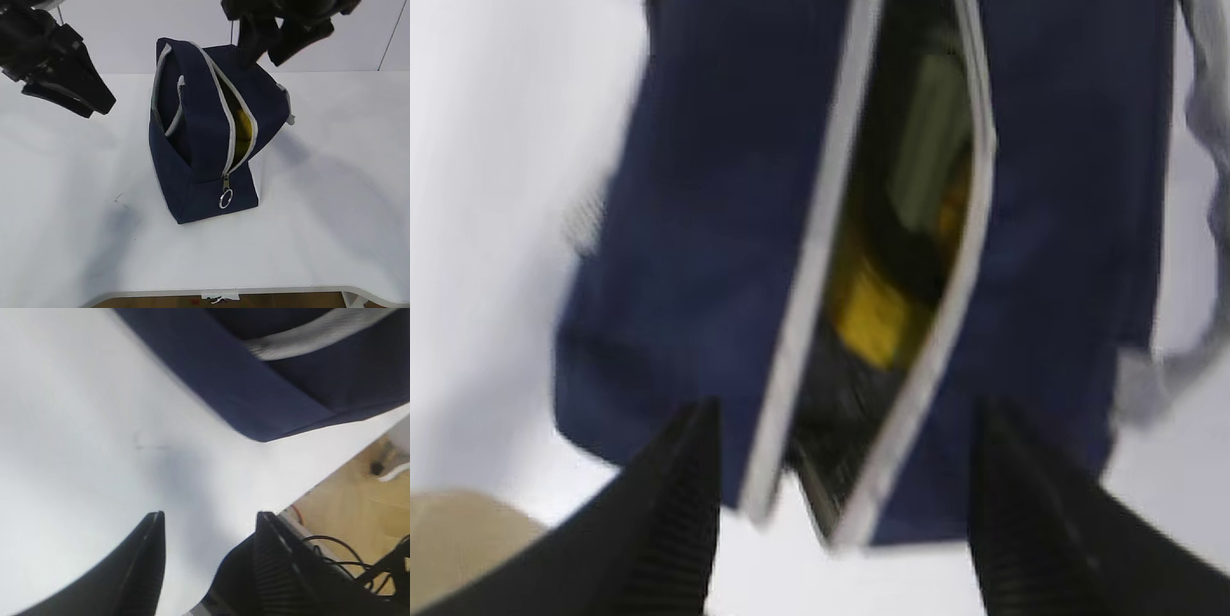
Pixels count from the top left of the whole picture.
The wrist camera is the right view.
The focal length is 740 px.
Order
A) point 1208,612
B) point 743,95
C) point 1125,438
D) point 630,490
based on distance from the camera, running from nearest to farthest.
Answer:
point 1208,612 < point 630,490 < point 743,95 < point 1125,438

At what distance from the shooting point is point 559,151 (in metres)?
0.41

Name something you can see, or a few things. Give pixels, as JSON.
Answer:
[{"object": "lunch box lid", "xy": [928, 140]}]

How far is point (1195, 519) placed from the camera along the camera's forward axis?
34.7cm

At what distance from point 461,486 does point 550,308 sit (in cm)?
10.9

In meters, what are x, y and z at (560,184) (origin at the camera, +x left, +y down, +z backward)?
(0.141, -0.067, -0.414)

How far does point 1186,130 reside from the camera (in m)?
0.36

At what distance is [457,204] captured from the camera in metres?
0.42

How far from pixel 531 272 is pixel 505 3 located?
6.05 inches

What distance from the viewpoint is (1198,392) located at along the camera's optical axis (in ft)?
1.15

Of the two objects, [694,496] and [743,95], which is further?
[743,95]

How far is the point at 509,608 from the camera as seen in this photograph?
2.70 inches

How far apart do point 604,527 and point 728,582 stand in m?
0.32

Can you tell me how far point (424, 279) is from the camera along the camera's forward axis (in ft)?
1.40

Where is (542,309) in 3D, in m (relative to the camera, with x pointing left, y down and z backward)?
(0.150, 0.001, -0.413)

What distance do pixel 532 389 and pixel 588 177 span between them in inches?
4.69

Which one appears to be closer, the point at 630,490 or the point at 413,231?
the point at 630,490

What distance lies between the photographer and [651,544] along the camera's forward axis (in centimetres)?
8.5
